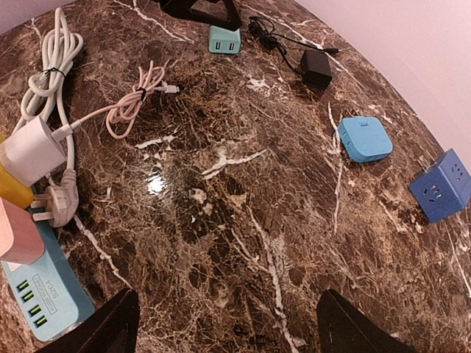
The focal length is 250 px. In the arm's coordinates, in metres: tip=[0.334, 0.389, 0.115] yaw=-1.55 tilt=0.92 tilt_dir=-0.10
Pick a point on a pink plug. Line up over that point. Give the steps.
Pink plug: pixel (22, 245)
Going straight down, the gripper lands at: (211, 300)
Offset right in the image: about -0.133 m
Offset up in the image: about 0.021 m
Image right, in the arm's axes = (cos(yaw), sin(yaw)) = (cos(-1.55), sin(-1.55)) = (0.021, -1.000)
Image up, in the arm's axes = (-sin(yaw), cos(yaw)) = (1.000, 0.021)
Move = offset right * image right + offset up * image up = -0.133 * (0.021, -1.000) + 0.021 * (1.000, 0.021) = (0.018, 0.133) m
Goal = tip + move = (0.334, 0.389) + (0.018, 0.133) = (0.352, 0.522) m
Length of the move = sqrt(0.018^2 + 0.133^2) = 0.134 m
Lined up to begin with (within 0.02 m)? 0.134 >= 0.02, so no
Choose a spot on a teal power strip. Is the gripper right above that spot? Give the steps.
Teal power strip: pixel (49, 294)
Going straight down, the gripper lands at: (211, 300)
Offset right in the image: about -0.122 m
Offset up in the image: about -0.009 m (as if seen from straight overhead; perspective puts the point's pixel above the landing spot)
Image right, in the arm's axes = (cos(yaw), sin(yaw)) = (cos(-1.55), sin(-1.55)) = (0.021, -1.000)
Image up, in the arm's axes = (-sin(yaw), cos(yaw)) = (1.000, 0.021)
Move = offset right * image right + offset up * image up = -0.122 * (0.021, -1.000) + (-0.009) * (1.000, 0.021) = (-0.012, 0.122) m
Goal = tip + move = (0.334, 0.389) + (-0.012, 0.122) = (0.322, 0.511) m
Length of the move = sqrt((-0.012)^2 + 0.122^2) = 0.123 m
Lined up (within 0.02 m)? 0.123 >= 0.02, so no
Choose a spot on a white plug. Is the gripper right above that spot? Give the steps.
White plug: pixel (59, 201)
Going straight down, the gripper lands at: (211, 300)
Offset right in the image: about -0.124 m
Offset up in the image: about 0.063 m
Image right, in the arm's axes = (cos(yaw), sin(yaw)) = (cos(-1.55), sin(-1.55)) = (0.021, -1.000)
Image up, in the arm's axes = (-sin(yaw), cos(yaw)) = (1.000, 0.021)
Move = offset right * image right + offset up * image up = -0.124 * (0.021, -1.000) + 0.063 * (1.000, 0.021) = (0.060, 0.125) m
Goal = tip + move = (0.334, 0.389) + (0.060, 0.125) = (0.394, 0.514) m
Length of the move = sqrt(0.060^2 + 0.125^2) = 0.139 m
Lined up (within 0.02 m)? 0.139 >= 0.02, so no
